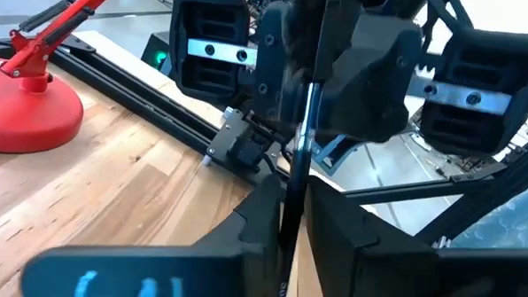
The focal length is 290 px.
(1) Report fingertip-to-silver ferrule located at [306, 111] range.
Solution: 0.033 m
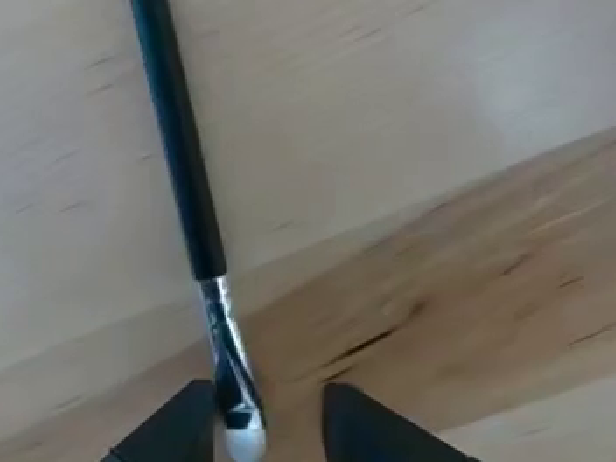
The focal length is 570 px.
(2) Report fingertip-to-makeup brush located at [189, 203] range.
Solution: 0.044 m
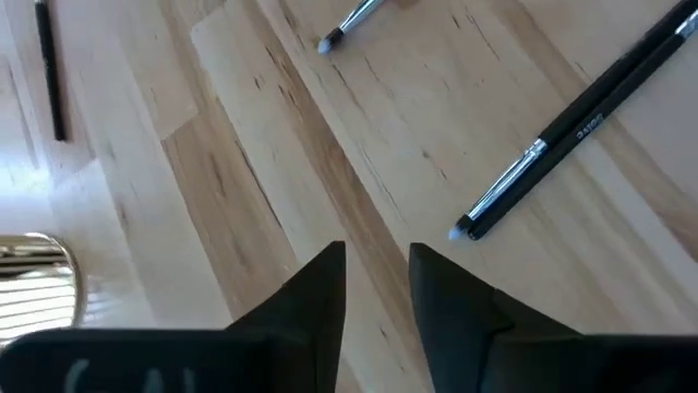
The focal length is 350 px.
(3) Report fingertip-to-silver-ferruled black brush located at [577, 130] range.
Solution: 0.092 m
